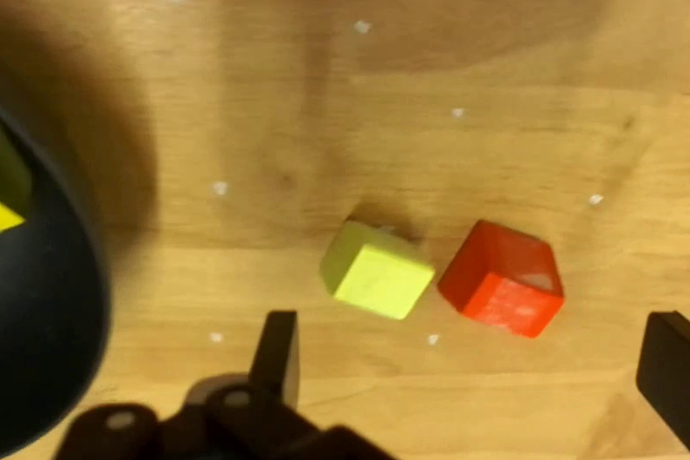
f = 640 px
> Is the red block at (500, 285)'s width under 72 mm? Write 1 for yes and 0 for no.
1
> How wide is the small yellow block at (377, 270) where the fingers would close on it in mm? Tell me briefly.
To fit around the small yellow block at (377, 270), the fingers should spread 43 mm.
> What depth would a depth sensor at the camera report for the small yellow block at (377, 270) in mm? Tell me briefly.
The distance between the lens and the small yellow block at (377, 270) is 249 mm.
> What is the depth value of the red block at (500, 285) in mm? Tell me briefly.
The camera is separated from the red block at (500, 285) by 262 mm.
